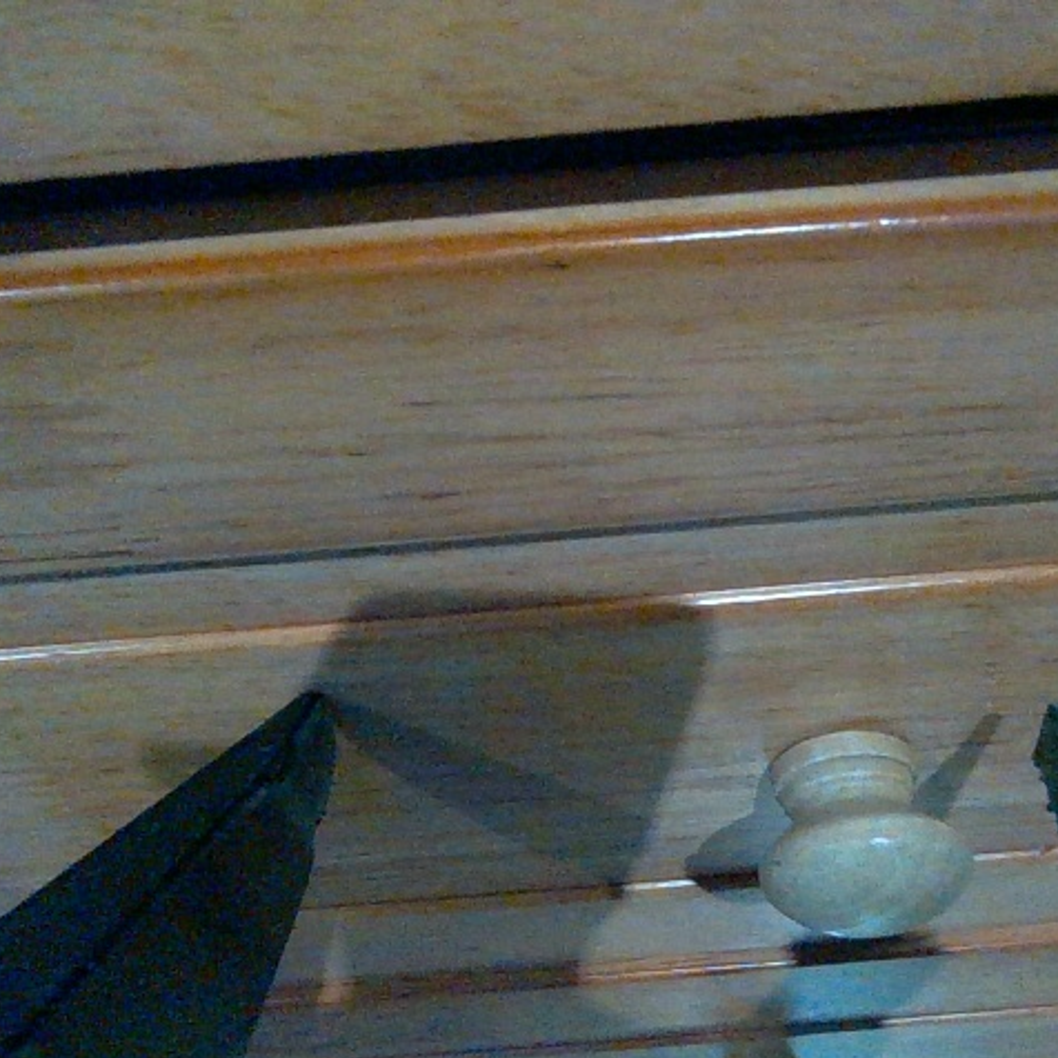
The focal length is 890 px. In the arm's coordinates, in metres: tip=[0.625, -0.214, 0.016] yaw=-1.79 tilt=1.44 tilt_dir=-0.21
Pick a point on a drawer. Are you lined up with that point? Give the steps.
Drawer: at (563, 378)
Spot straight below the gripper: (681, 732)
Offset right in the image: about -0.011 m
Offset up in the image: about -0.002 m
Image right, in the arm's axes = (cos(yaw), sin(yaw)) = (cos(-1.79), sin(-1.79)) = (-0.217, -0.976)
Image up, in the arm's axes = (-sin(yaw), cos(yaw)) = (0.976, -0.217)
Move = offset right * image right + offset up * image up = -0.011 * (-0.217, -0.976) + (-0.002) * (0.976, -0.217) = (0.000, 0.011) m
New position = tip + move = (0.625, -0.214) + (0.000, 0.011) = (0.625, -0.203) m
Length of the move = sqrt(0.000^2 + 0.011^2) = 0.011 m
Lined up (within 0.02 m)? 0.011 < 0.02, so yes
